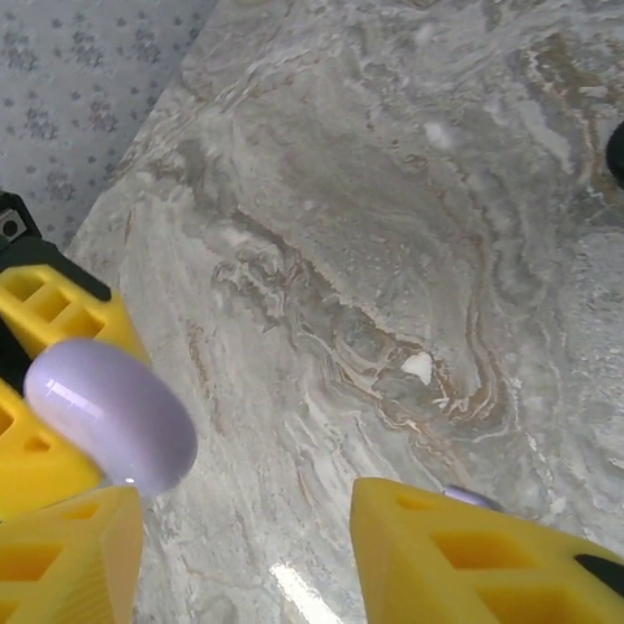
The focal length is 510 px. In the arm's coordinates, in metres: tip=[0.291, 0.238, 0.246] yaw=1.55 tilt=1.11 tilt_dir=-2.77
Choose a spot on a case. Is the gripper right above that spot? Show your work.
Case: pixel (111, 416)
Where the gripper would land: (527, 568)
Error right in the image ≈ -0.032 m
Error up in the image ≈ 0.022 m
Image right, in the arm's axes = (cos(yaw), sin(yaw)) = (cos(1.55), sin(1.55)) = (0.021, 1.000)
Image up, in the arm's axes = (-sin(yaw), cos(yaw)) = (-1.000, 0.021)
Move = error right × image right + error up × image up = -0.032 × (0.021, 1.000) + 0.022 × (-1.000, 0.021) = (-0.023, -0.032) m
New position = tip + move = (0.291, 0.238) + (-0.023, -0.032) = (0.268, 0.206) m
Distance to move = √((-0.023)² + (-0.032)²) = 0.039 m
Lined up (within 0.02 m)? 0.039 ≥ 0.02, so no
